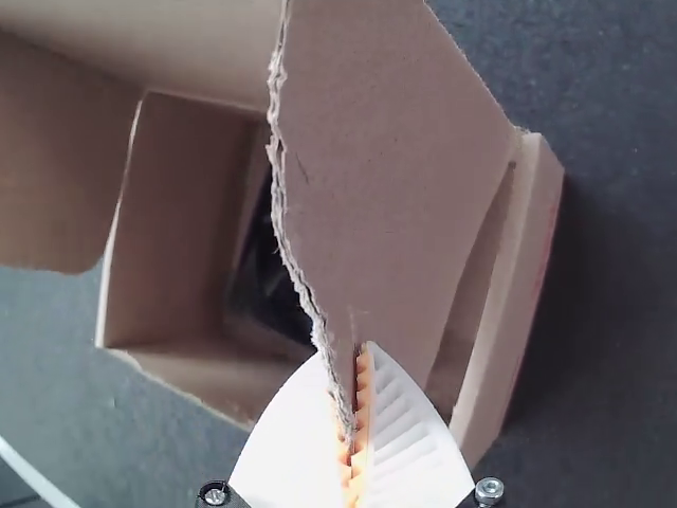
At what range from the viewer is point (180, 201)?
0.922ft

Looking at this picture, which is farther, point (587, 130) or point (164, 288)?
point (164, 288)

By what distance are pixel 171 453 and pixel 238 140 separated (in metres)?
0.206

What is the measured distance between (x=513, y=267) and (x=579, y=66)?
0.431 ft

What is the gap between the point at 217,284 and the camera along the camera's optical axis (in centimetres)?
31.5

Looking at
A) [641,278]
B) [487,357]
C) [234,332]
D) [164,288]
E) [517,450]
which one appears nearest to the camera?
[487,357]

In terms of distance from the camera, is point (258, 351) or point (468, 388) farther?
point (258, 351)

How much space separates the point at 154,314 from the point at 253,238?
6.5 centimetres

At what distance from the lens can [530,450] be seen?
0.248m

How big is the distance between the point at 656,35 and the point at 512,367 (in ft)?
0.559

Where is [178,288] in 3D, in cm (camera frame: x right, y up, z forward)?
(-8.6, -1.1, 28.9)

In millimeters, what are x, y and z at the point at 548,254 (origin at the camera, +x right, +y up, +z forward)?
(89, 5, 245)

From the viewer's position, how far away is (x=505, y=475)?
253 millimetres

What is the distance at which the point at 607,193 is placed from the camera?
0.762 ft

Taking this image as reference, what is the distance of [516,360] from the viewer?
0.230 meters

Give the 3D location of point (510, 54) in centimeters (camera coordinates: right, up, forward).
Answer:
(7.8, 10.1, 25.2)

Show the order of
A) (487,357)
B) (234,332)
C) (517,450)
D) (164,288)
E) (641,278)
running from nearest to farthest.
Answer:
(487,357)
(641,278)
(517,450)
(164,288)
(234,332)

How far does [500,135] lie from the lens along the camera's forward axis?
0.521 ft

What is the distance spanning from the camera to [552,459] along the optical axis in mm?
242

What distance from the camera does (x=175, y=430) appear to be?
1.154ft

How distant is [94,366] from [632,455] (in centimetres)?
36.0
